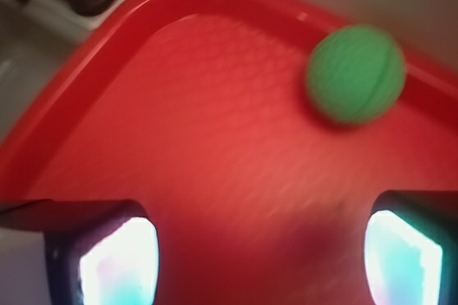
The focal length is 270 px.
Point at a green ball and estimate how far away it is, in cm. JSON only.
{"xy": [357, 74], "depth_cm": 10.6}
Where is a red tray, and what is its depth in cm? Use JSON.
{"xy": [124, 84], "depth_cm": 14.2}
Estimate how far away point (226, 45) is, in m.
0.149
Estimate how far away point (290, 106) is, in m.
0.137
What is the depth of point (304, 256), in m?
0.116
